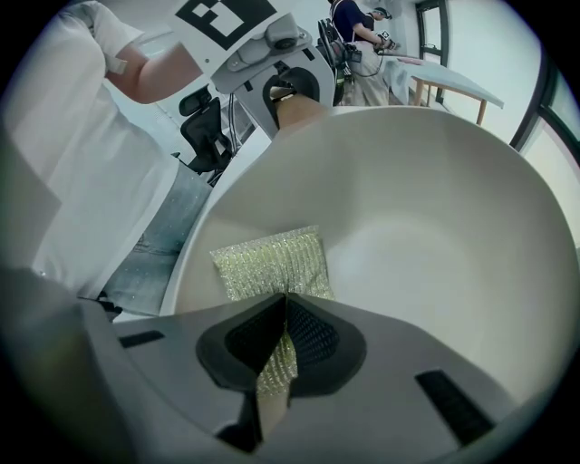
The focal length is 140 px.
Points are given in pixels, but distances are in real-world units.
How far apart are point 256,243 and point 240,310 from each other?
58mm

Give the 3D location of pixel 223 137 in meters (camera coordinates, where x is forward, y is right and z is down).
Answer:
(1.149, -0.657, -0.911)

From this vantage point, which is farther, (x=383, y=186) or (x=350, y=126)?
(x=383, y=186)

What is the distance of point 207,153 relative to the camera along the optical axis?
110.8 cm

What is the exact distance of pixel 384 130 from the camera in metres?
0.097

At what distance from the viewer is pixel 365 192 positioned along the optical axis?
13.5 cm

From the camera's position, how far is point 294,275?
0.119 meters

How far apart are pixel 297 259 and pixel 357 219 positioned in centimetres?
8.0

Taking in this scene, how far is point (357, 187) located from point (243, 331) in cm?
15.7

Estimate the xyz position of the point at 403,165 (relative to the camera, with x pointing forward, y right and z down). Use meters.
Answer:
(0.111, 0.120, -0.066)

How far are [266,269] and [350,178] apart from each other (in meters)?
0.123

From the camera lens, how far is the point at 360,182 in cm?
13.2

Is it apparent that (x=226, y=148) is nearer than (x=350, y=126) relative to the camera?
No

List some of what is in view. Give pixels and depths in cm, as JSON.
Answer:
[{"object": "black office chair", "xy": [205, 126], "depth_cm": 91.2}, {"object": "glittery green-gold scrubber", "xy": [271, 260], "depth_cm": 12.0}]

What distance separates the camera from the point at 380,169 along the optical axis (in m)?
0.122

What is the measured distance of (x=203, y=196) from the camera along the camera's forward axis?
27.3 cm

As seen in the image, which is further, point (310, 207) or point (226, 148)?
point (226, 148)

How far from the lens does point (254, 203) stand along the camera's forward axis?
11.6 centimetres
